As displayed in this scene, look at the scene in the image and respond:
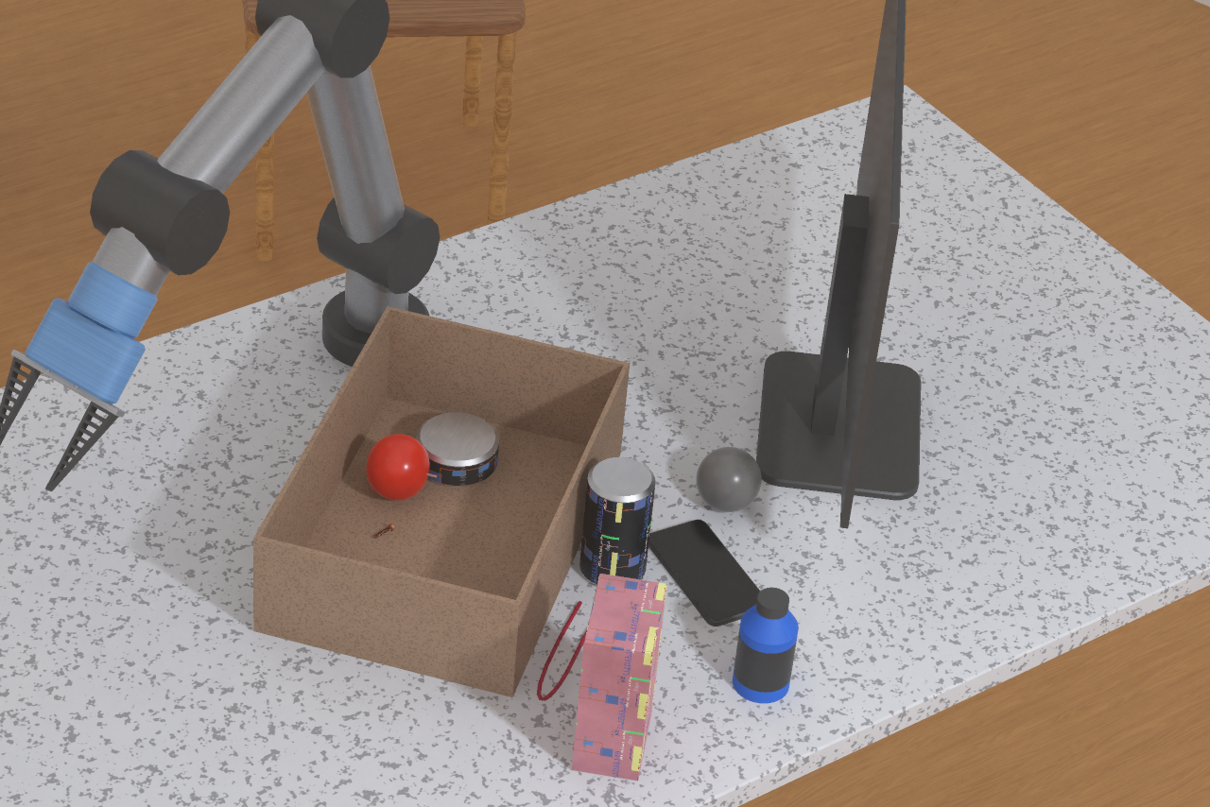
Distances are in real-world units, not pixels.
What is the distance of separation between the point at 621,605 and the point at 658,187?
90.6cm

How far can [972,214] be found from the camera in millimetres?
3431

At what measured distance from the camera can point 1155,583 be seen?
2955mm

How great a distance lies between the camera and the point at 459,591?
8.852 feet

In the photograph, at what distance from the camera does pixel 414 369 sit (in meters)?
3.053

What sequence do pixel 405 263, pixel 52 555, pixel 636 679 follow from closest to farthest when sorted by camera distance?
pixel 636 679 → pixel 52 555 → pixel 405 263

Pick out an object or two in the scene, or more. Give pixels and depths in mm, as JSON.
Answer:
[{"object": "ball", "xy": [729, 479], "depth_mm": 2946}, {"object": "can", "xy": [617, 519], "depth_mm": 2826}]

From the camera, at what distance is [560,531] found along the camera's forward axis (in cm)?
280.6

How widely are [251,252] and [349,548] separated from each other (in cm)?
198.9

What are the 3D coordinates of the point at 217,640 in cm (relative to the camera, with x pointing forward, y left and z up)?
(279.4, 36.9, -22.6)

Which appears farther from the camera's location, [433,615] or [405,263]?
[405,263]

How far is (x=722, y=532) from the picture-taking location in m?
2.967

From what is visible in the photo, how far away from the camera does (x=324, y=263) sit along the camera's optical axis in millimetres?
4818

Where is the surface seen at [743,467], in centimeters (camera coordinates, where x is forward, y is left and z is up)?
(295.2, -13.9, -6.4)

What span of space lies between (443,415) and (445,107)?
224.8 cm

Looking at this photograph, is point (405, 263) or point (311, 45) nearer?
point (311, 45)

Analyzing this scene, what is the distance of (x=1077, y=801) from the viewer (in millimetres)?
4001

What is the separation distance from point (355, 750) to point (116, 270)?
49.4 centimetres
